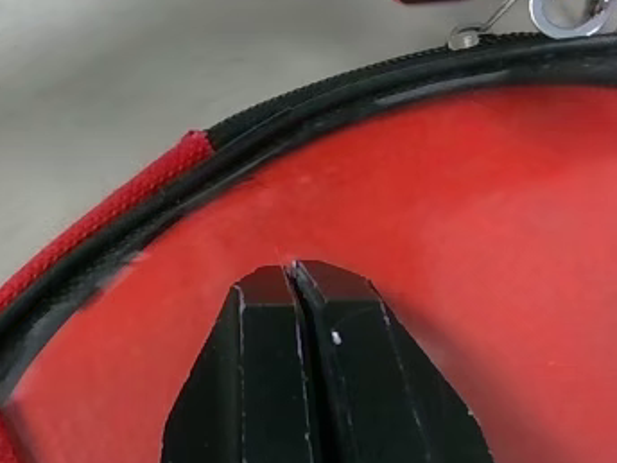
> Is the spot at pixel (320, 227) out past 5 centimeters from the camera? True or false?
true
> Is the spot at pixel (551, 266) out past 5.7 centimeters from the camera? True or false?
true
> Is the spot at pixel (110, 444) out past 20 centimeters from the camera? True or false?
false
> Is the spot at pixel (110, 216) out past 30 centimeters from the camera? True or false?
false
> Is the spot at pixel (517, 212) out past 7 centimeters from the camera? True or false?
true
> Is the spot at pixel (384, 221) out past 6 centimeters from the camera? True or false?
true
